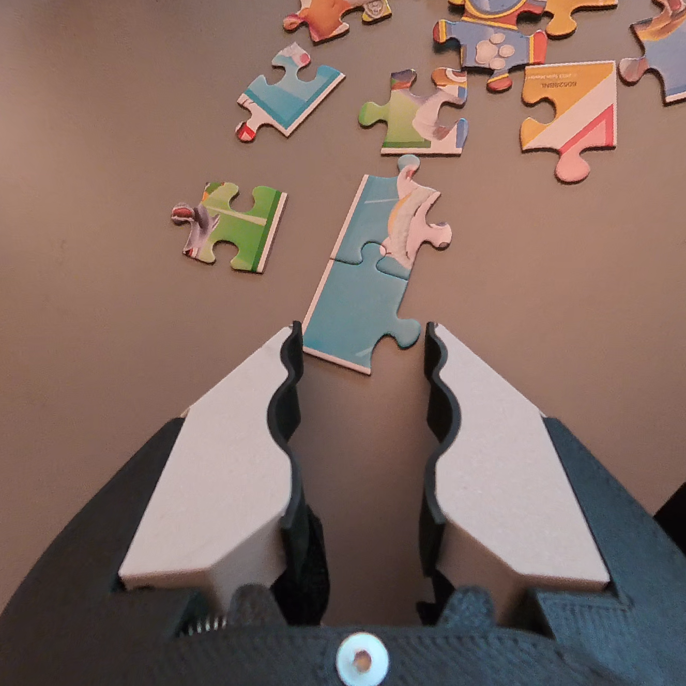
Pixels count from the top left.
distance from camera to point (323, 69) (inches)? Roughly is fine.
8 in
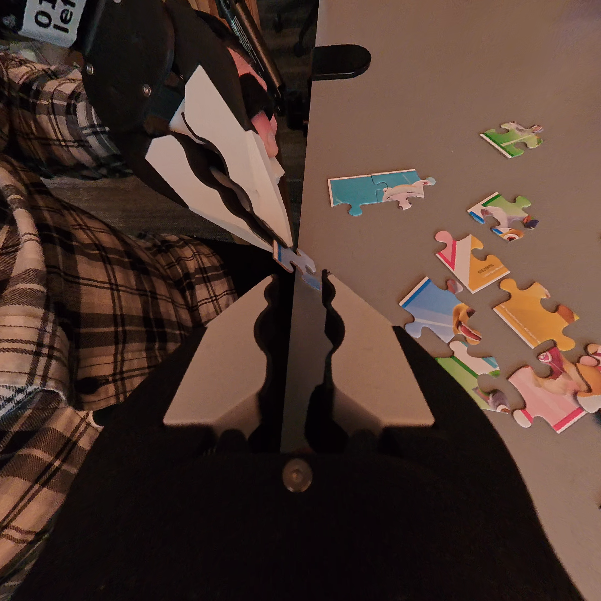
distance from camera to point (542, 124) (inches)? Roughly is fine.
9 in
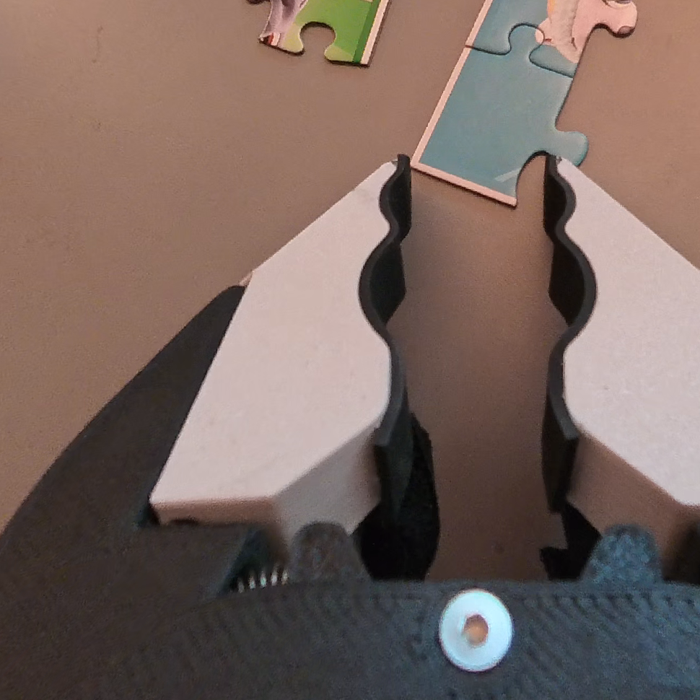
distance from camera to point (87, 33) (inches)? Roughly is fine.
8 in
